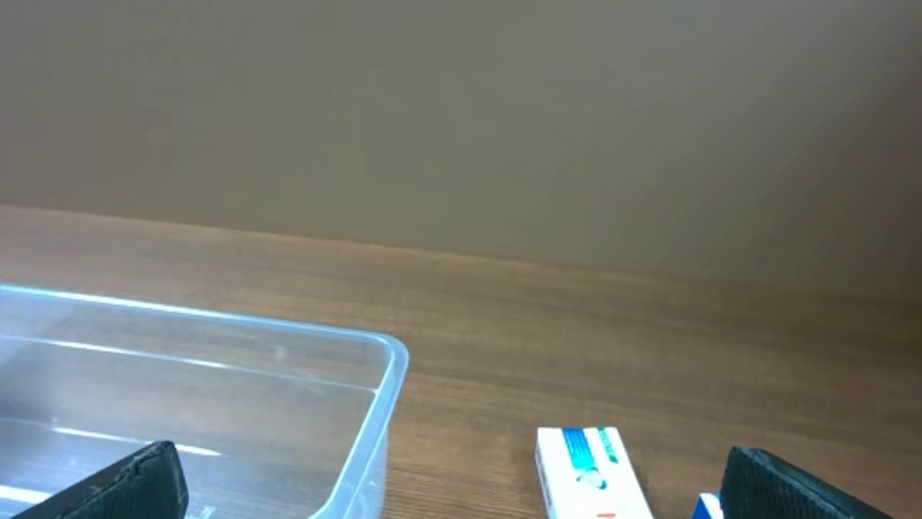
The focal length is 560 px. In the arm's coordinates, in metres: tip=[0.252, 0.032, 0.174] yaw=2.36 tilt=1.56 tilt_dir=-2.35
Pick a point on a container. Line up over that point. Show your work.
Container: pixel (68, 378)
Where the gripper would land: below the image
Offset right in the image ≈ -0.229 m
Offset up in the image ≈ 0.198 m
Image right, in the arm's axes = (cos(yaw), sin(yaw)) = (cos(2.36), sin(2.36)) = (-0.710, 0.704)
Image up, in the arm's axes = (-sin(yaw), cos(yaw)) = (-0.704, -0.710)
Move = offset right · image right + offset up · image up = -0.229 · (-0.710, 0.704) + 0.198 · (-0.704, -0.710) = (0.023, -0.302) m
Goal = tip + move = (0.252, 0.032) + (0.023, -0.302) = (0.275, -0.270) m
Distance to move = √(0.023² + (-0.302)²) = 0.303 m
Lined up already (within 0.02 m)? 0.303 ≥ 0.02, so no
